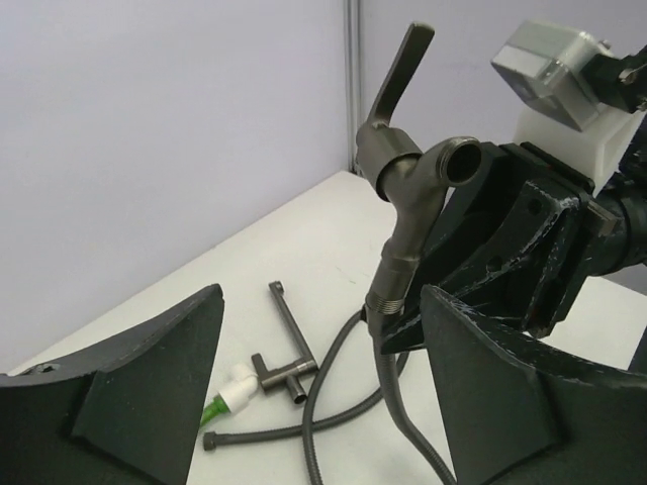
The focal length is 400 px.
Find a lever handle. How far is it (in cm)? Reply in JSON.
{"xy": [419, 35], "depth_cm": 17.7}
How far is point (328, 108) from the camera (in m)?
0.90
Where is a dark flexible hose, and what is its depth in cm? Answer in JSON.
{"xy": [385, 363], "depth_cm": 25.3}
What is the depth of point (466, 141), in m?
0.15
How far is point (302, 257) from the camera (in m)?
0.79
